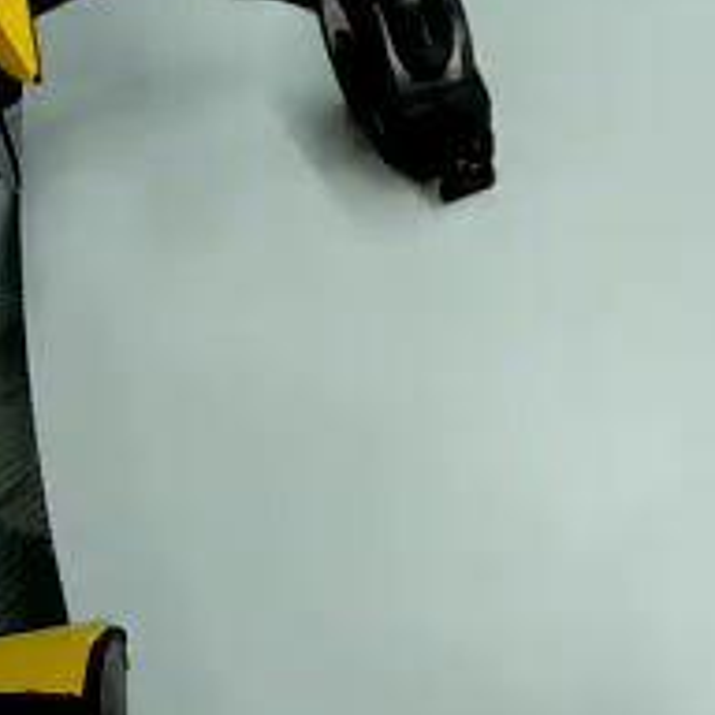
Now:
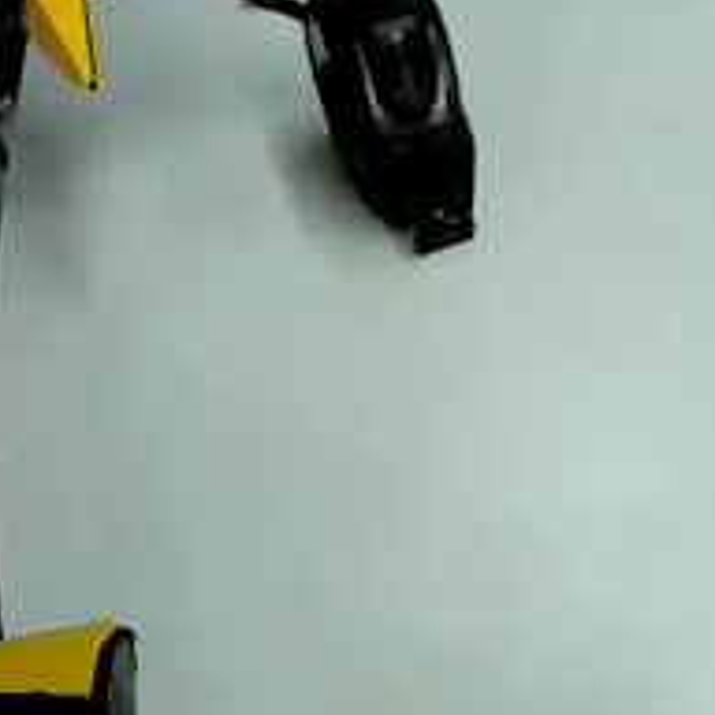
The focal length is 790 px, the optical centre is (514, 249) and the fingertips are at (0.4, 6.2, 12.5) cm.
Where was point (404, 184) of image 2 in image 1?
[423, 140]
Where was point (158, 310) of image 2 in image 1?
[176, 284]
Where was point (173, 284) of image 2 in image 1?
[191, 257]
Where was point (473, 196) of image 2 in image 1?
[492, 145]
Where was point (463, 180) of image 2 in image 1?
[481, 132]
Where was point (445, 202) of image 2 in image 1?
[466, 153]
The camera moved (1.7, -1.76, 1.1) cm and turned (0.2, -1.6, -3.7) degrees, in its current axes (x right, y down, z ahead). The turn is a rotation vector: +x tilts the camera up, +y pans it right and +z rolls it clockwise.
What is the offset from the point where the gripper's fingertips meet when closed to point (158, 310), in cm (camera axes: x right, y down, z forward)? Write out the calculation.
Same point in image 1: (176, 284)
Lens distortion: too large to triangulate
Depth by eye ≈ 26.4 cm
Right of the camera ≈ -12.8 cm
Down from the camera ≈ 2.2 cm
From the fingertips = (right, down, depth) - fingertips = (-12.8, 2.2, 26.4) - (0.4, 6.2, 12.5) = (-13.2, -4.0, 13.9) cm
Would closing now pinch that exact spot? no
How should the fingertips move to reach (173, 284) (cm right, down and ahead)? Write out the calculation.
Same point in image 1: (191, 257)
Lens distortion: too large to triangulate
Depth by eye ≈ 27.2 cm
Right of the camera ≈ -12.6 cm
Down from the camera ≈ 1.3 cm
From the fingertips = (right, down, depth) - fingertips = (-12.6, 1.3, 27.2) - (0.4, 6.2, 12.5) = (-13.0, -4.9, 14.7) cm
Would closing now pinch that exact spot? no
